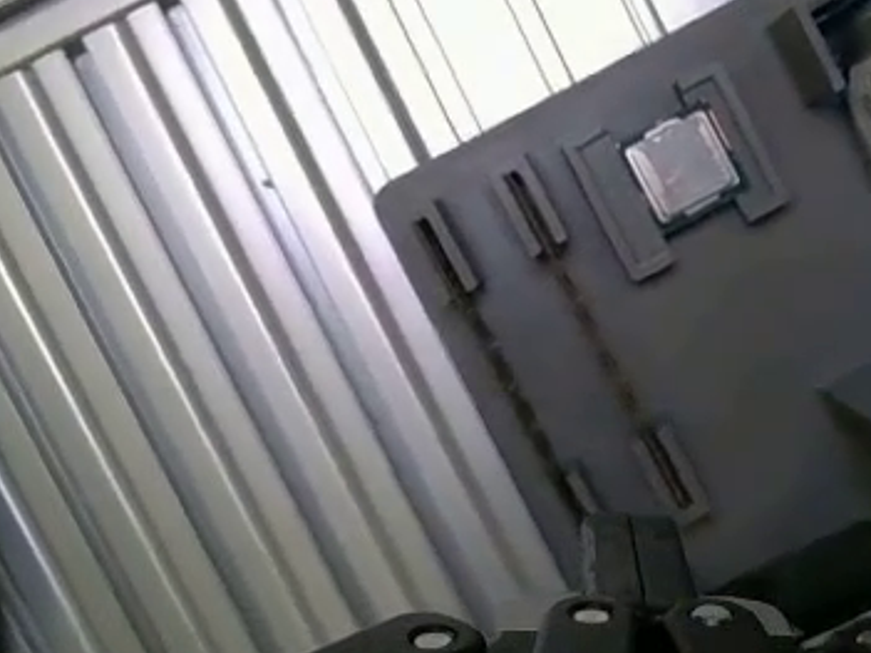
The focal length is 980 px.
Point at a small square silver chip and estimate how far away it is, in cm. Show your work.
Location: (686, 172)
Opposite edges: (661, 122), (703, 207)
Size in pixels = √((703 - 661)² + (207 - 122)²) = 95 px
Physical size ≈ 3.4 cm
Distance from the camera = focal length · physical size / size in pixels = 980 · 3.4 / 95 = 35.1 cm
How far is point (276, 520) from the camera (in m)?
0.378
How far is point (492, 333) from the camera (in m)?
0.364
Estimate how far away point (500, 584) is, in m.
0.379
